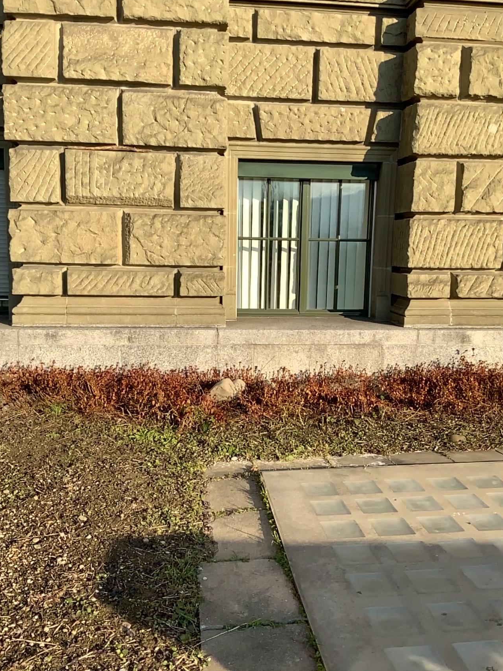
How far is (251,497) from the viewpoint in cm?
351

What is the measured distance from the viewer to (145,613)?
2.37 meters

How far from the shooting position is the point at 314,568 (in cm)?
270

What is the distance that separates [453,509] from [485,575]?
25.5 inches

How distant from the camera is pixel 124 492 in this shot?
11.4ft

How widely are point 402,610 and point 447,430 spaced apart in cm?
235

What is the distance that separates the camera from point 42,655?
6.94ft

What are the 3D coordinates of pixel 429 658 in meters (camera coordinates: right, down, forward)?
(0.60, 1.08, 2.12)

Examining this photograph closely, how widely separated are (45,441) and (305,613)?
2393 mm

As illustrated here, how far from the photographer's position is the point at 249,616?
2381 mm

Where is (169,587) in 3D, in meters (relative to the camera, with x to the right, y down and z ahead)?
(-0.33, 1.02, 2.57)

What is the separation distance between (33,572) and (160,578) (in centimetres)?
53

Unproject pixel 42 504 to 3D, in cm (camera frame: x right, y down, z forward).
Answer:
(-108, 87, 326)

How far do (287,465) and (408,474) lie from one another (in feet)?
2.47

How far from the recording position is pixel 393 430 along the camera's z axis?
180 inches

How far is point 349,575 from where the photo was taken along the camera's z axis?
2.64m

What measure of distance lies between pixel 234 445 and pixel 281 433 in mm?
381

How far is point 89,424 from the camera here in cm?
456
